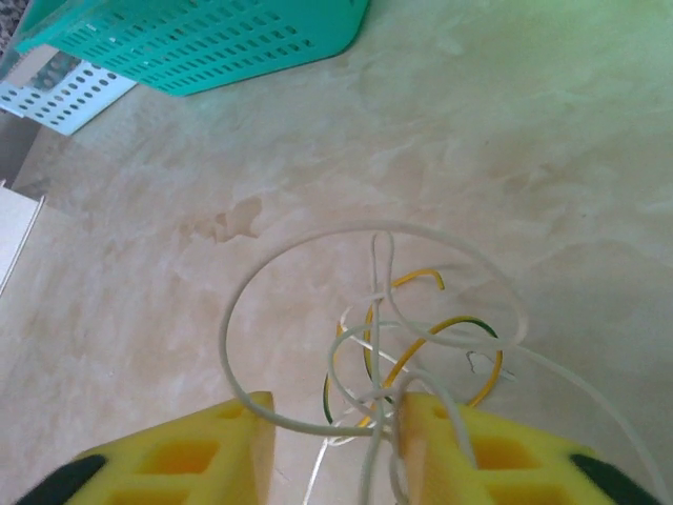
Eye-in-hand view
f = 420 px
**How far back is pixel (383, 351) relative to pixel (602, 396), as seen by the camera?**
43 mm

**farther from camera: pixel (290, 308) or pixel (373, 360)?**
pixel (290, 308)

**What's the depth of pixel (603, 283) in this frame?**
124 mm

